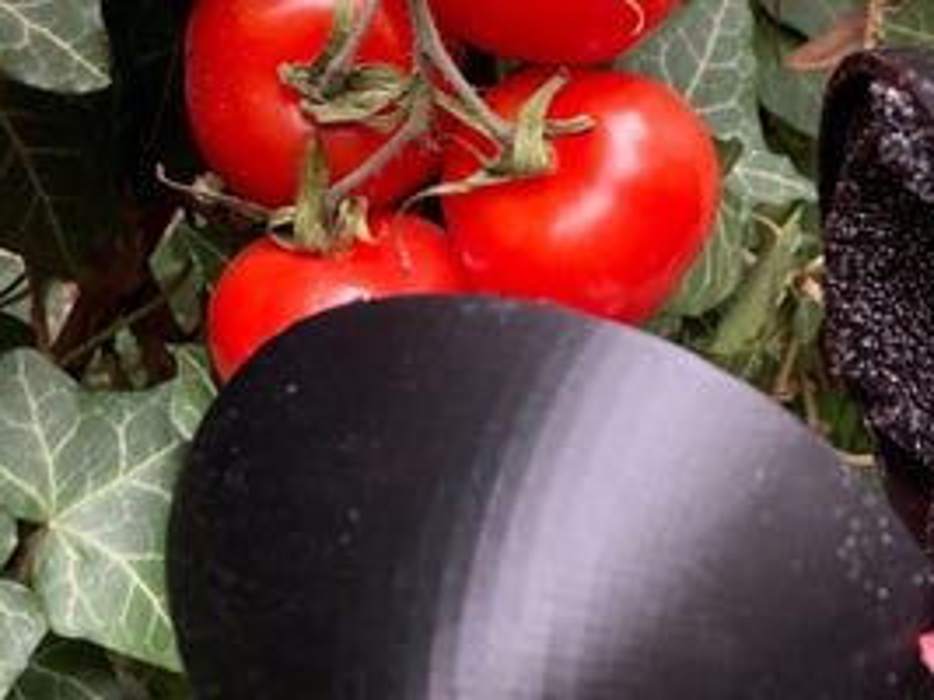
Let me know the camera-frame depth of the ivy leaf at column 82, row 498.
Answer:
~0.539 m
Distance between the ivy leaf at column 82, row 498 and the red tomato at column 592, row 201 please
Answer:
~0.113 m
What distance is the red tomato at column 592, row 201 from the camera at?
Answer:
~0.488 m
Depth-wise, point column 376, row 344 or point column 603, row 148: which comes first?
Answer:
Point column 376, row 344
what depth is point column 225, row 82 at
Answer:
~0.498 m
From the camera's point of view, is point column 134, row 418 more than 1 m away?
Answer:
No
